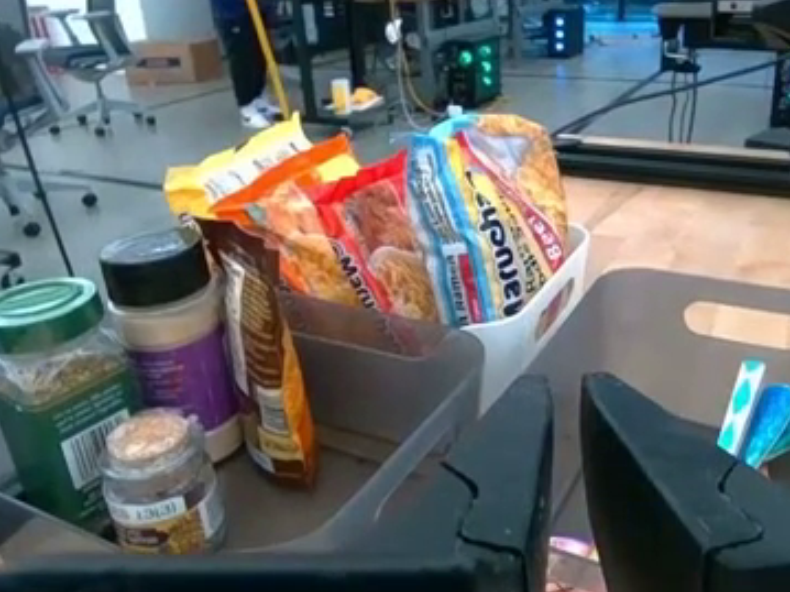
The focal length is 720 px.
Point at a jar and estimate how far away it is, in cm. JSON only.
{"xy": [161, 476], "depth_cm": 27.9}
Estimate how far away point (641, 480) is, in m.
0.076
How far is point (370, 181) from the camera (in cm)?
37.7
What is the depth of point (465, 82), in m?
4.681
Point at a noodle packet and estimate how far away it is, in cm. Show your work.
Location: (278, 428)
Opposite edges: (237, 227), (289, 483)
Span in pixels = √((289 − 237)² + (483 − 227)²) = 261 px
Real span ≈ 12.3 cm
Distance = focal length × real span / span in pixels = 720 × 12.3 / 261 = 33.9 cm
